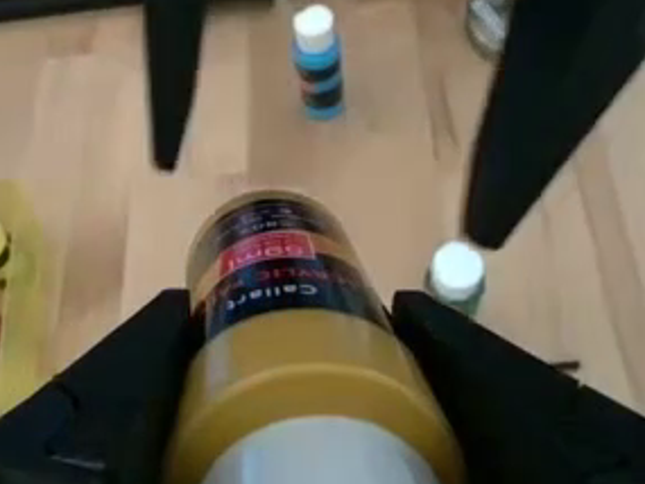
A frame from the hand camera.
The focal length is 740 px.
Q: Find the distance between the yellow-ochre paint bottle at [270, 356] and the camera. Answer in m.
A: 0.078 metres
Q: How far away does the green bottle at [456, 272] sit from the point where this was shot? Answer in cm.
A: 41.5 centimetres
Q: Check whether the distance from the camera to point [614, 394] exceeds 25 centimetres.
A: yes
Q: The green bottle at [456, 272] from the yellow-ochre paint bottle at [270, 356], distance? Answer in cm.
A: 34.6 centimetres
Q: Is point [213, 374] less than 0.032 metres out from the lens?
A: no
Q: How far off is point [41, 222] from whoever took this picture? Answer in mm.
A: 558 millimetres
